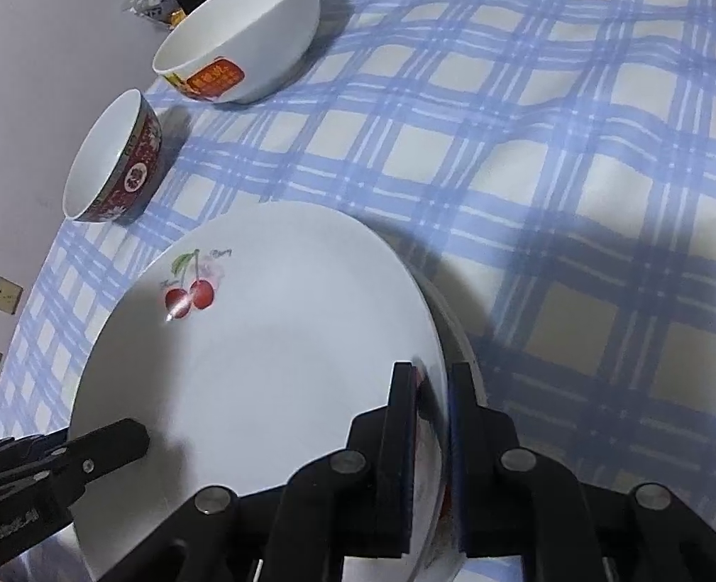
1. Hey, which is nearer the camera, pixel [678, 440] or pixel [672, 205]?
pixel [678, 440]
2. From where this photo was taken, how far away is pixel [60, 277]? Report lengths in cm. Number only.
36.6
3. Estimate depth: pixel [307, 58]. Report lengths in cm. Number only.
28.7
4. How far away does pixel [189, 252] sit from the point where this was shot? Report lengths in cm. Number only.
20.3
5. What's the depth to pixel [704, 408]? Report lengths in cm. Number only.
11.3
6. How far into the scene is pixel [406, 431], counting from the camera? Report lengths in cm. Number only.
9.2
